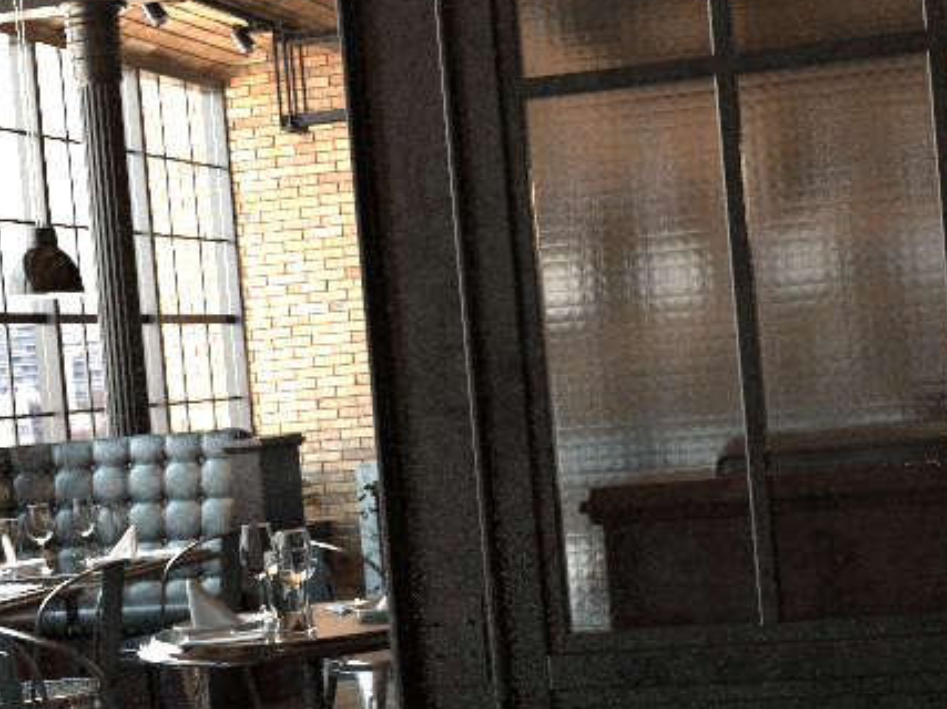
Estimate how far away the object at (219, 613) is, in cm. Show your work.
Edges: (186, 587), (262, 627)
True size ~ 21.9 cm
Apparent size = sqrt((262 - 186)**2 + (627 - 587)**2) = 86 px
Focal length ~ 1970 px
Distance = focal length * true size / apparent size = 1970 * 21.9 / 86 = 501.7 cm
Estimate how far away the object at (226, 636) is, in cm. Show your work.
Edges: (180, 639), (270, 635)
True size ~ 21.7 cm
Apparent size = sqrt((270 - 180)**2 + (639 - 635)**2) = 90 px
Distance = focal length * true size / apparent size = 1970 * 21.7 / 90 = 475.0 cm
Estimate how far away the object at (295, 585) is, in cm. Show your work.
Edges: (294, 528), (305, 629)
True size ~ 24.8 cm
Apparent size = sqrt((305 - 294)**2 + (629 - 528)**2) = 102 px
Distance = focal length * true size / apparent size = 1970 * 24.8 / 102 = 479.0 cm
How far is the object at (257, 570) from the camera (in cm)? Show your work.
Edges: (259, 522), (261, 609)
True size ~ 23.0 cm
Apparent size = sqrt((261 - 259)**2 + (609 - 522)**2) = 87 px
Distance = focal length * true size / apparent size = 1970 * 23.0 / 87 = 520.8 cm
